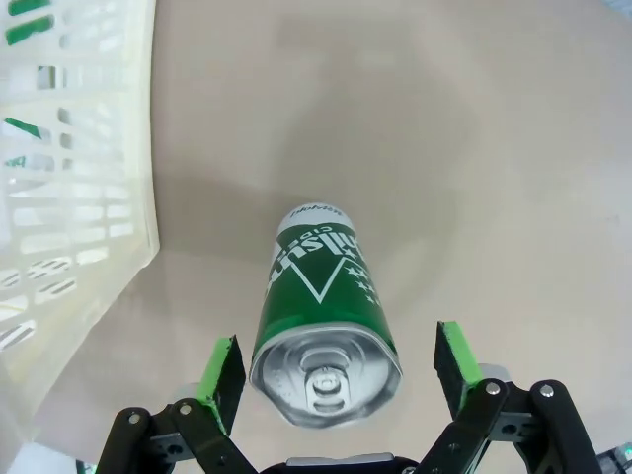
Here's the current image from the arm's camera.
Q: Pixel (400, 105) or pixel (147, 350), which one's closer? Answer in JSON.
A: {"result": "pixel (400, 105)"}
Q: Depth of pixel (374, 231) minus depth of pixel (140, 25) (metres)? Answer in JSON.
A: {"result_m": 0.072}
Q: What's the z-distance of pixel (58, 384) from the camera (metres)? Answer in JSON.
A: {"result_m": 0.295}
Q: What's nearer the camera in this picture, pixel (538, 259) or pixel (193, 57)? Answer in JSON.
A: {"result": "pixel (193, 57)"}
